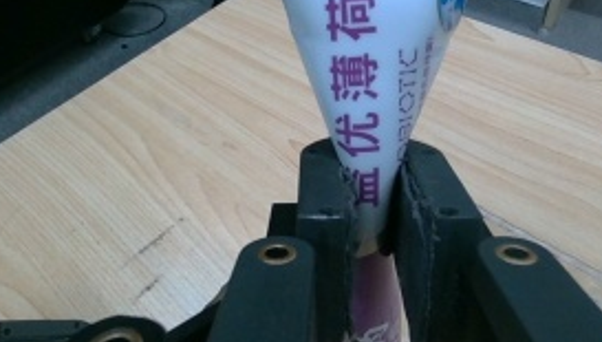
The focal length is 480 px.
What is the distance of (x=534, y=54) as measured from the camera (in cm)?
33.0

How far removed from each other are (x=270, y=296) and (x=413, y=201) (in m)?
0.033

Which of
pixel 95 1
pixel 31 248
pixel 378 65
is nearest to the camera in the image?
pixel 378 65

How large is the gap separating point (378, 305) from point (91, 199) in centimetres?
23.5

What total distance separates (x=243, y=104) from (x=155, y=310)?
146mm

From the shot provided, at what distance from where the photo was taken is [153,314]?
0.239 meters

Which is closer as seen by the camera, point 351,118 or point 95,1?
point 351,118

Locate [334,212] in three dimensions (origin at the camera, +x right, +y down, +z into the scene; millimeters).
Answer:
(5, 7, 77)

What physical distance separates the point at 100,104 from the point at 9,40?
114.6 cm

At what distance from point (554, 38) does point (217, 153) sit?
125.9 cm

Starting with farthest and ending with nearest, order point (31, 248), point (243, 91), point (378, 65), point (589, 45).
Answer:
point (589, 45) > point (243, 91) > point (31, 248) > point (378, 65)

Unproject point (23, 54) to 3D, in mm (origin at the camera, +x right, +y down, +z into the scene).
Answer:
(-747, -316, 1310)

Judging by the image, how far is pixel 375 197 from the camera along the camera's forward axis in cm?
9.1

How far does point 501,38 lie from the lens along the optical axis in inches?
13.57

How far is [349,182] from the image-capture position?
0.295ft

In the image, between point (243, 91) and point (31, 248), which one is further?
point (243, 91)

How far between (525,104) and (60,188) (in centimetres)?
29.4

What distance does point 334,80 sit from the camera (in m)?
0.079

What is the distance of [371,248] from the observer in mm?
95

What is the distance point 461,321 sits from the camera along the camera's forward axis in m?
0.077

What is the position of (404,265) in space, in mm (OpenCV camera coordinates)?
(19, 17, 89)

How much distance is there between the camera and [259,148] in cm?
30.0

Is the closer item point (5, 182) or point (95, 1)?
point (5, 182)
